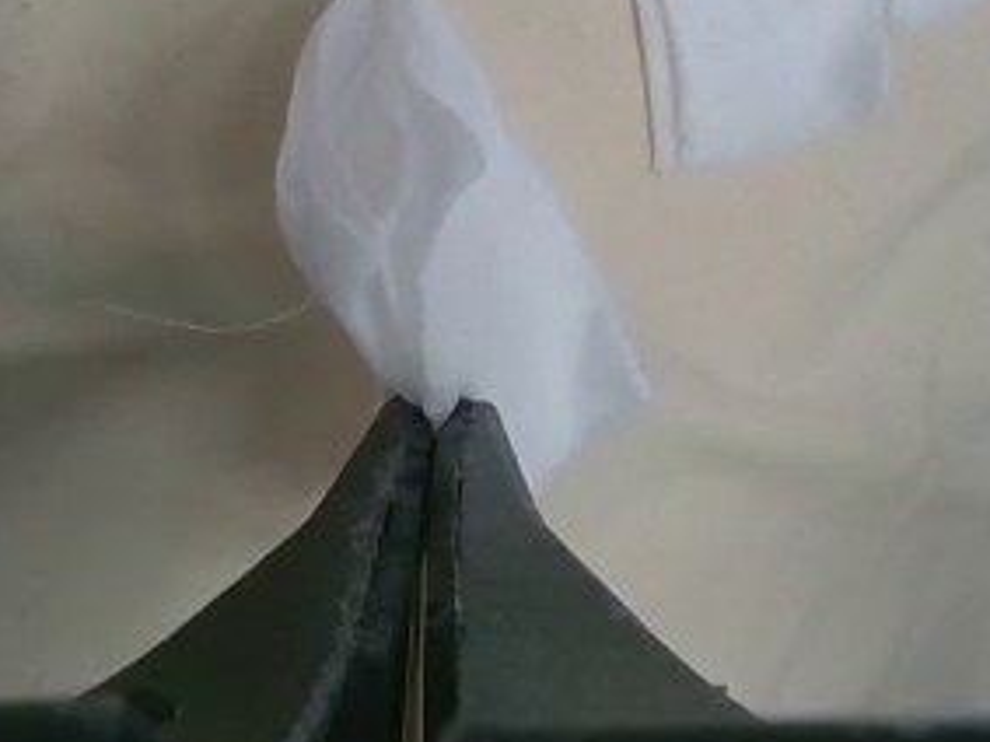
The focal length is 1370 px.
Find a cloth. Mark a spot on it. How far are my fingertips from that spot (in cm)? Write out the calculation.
Where the fingertips would meet: pixel (444, 416), depth: about 14.8 cm
Cloth: pixel (432, 232), depth: about 13.5 cm
Ahead = object depth - fingertip depth = 13.5 - 14.8 = -1.3 cm
Right of the fingertips: about 0.0 cm
Down from the fingertips: about -2.0 cm
Distance = sqrt(ahead^2 + right^2 + down^2) = sqrt((-1.3)^2 + 0.0^2 + (-2.0)^2) = 2.4 cm
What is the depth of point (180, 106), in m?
0.15
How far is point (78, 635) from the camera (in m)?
0.15
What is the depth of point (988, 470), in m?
0.34
